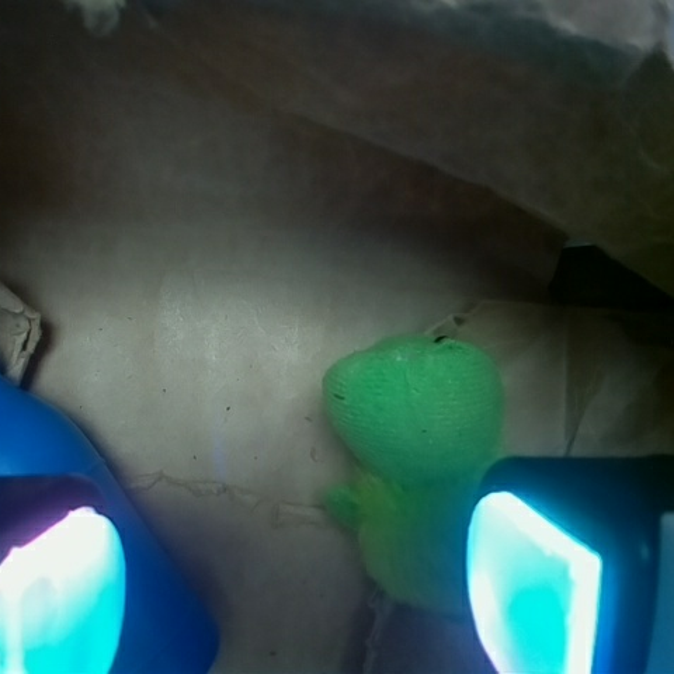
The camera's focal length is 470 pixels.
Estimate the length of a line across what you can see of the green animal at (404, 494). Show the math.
Real span ≈ 5.8 cm
Endpoints: (397, 599), (417, 335)
Span in pixels = √((417 − 397)² + (599 − 335)²) = 265 px
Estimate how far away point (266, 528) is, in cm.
12.7
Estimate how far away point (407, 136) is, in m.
0.071
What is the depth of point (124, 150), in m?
0.115
